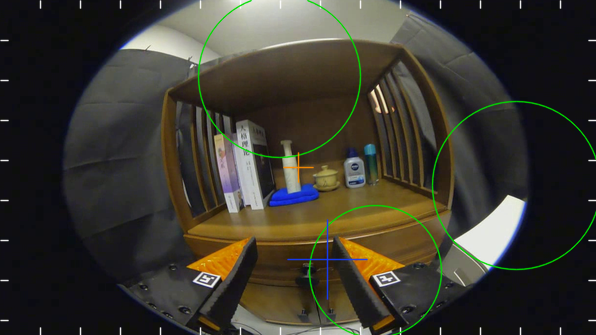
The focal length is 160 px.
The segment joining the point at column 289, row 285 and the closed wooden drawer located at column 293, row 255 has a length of 3.6 in.
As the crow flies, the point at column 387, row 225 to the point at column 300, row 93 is 19.3 in.
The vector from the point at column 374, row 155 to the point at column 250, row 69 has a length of 17.1 in.
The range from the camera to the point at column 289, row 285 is 8.6 in.
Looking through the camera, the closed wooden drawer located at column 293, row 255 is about 8.5 in away.
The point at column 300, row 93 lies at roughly 18.8 in from the camera.
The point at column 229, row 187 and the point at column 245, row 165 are 3.2 in apart.
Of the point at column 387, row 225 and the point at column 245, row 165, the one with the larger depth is the point at column 245, row 165.
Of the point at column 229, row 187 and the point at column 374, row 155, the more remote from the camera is the point at column 374, row 155.
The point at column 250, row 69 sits 11.1 in from the camera.
